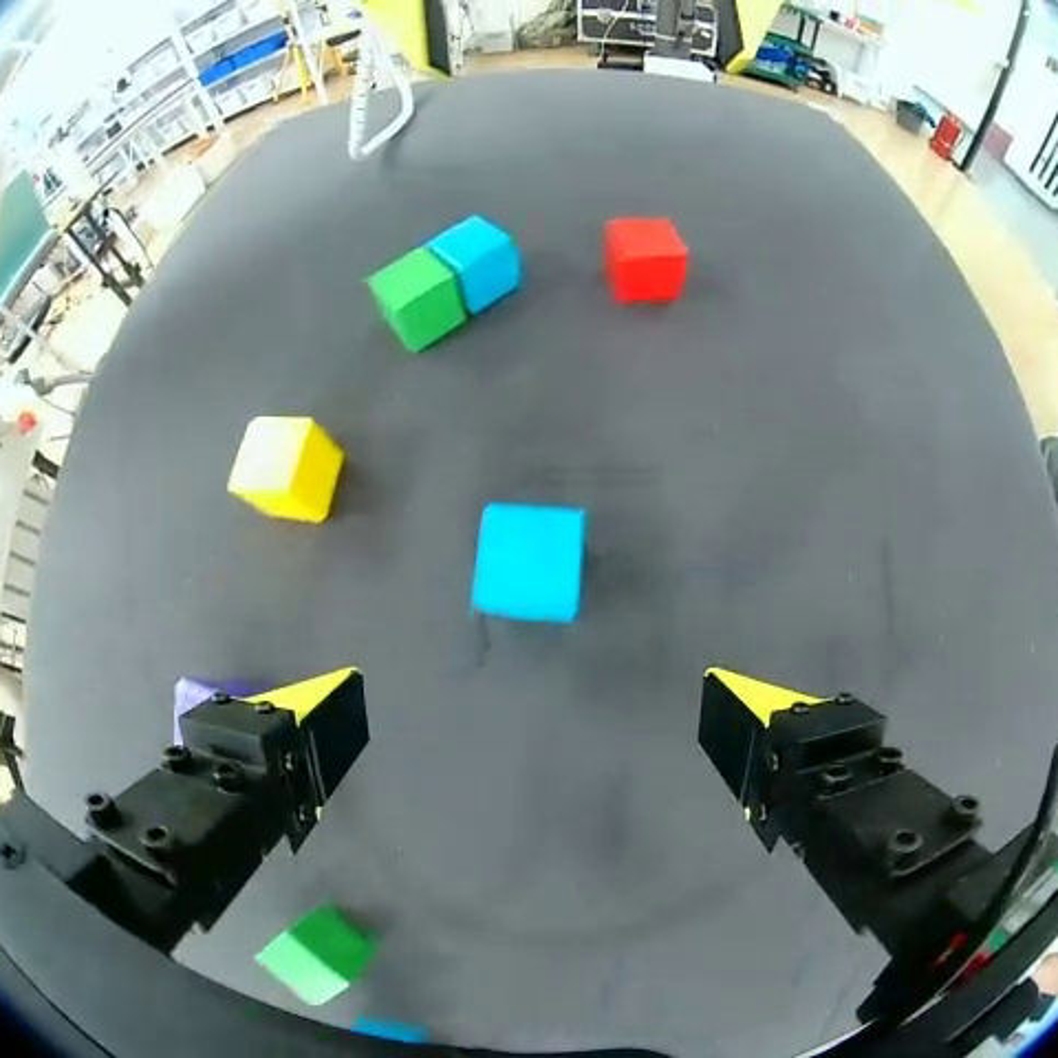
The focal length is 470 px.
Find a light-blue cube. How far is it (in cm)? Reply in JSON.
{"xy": [527, 574], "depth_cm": 13.4}
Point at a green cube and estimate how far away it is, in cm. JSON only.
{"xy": [415, 292], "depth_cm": 17.3}
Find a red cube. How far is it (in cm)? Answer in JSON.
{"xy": [646, 252], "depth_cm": 17.8}
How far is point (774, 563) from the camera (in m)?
0.16
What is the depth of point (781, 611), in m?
0.15
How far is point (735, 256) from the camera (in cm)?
21.5
